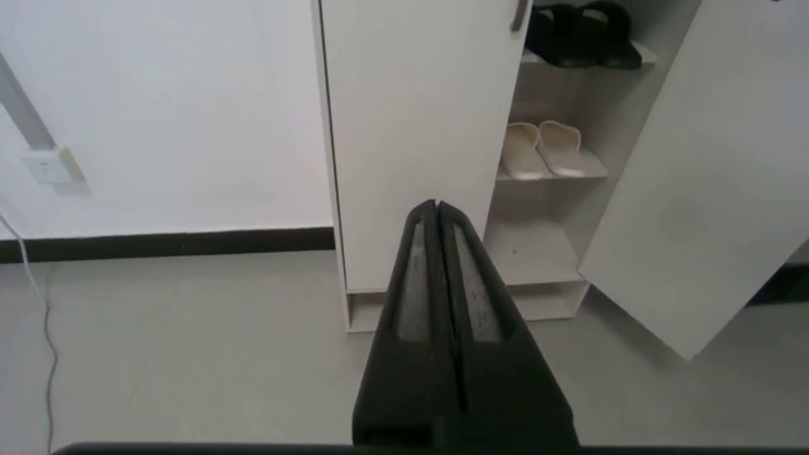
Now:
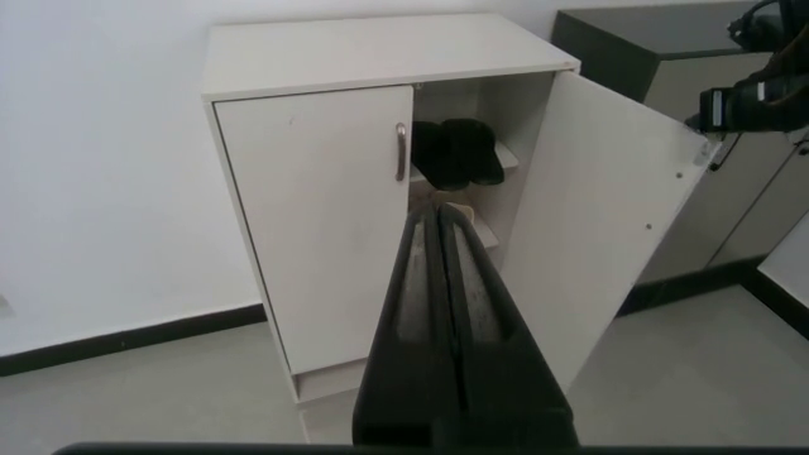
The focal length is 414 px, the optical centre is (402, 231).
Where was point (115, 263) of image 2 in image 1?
[186, 150]
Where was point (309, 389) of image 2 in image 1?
[362, 319]
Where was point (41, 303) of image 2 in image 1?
[113, 185]
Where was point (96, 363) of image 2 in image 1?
[156, 263]
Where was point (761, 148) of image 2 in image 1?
out of view
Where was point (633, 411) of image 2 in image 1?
[759, 417]
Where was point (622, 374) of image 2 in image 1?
[743, 372]
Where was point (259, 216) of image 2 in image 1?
[345, 46]
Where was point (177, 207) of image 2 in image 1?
[254, 92]
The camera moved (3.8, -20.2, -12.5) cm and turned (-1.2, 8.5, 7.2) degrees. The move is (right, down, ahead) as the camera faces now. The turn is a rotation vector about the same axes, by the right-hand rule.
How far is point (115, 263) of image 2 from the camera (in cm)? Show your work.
In image 1: (186, 150)
Lens distortion: small
Without the rotation = (186, 150) rotated by (1.2, -8.5, -7.2) degrees = (89, 167)
Shift in y = 167 - 263 = -96 px
Pixels from centre = 167 - 231 = -64 px
Depth = (focal length · move down - pixels from centre · move ahead) / shift = (414 · (-20.2) - (-64) · (-12.5)) / (-96) = (-8362.8 - 800) / (-96) = -9162.8 / (-96) = 95.4 cm
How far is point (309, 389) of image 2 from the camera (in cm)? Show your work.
In image 1: (362, 319)
Lens distortion: small
Without the rotation = (362, 319) rotated by (1.2, -8.5, -7.2) degrees = (310, 320)
Shift in y = 320 - 389 = -69 px
Pixels from centre = 320 - 231 = 89 px
Depth = (focal length · move down - pixels from centre · move ahead) / shift = (414 · (-20.2) - 89 · (-12.5)) / (-69) = (-8362.8 - (-1112.5)) / (-69) = -7250.3 / (-69) = 105.1 cm
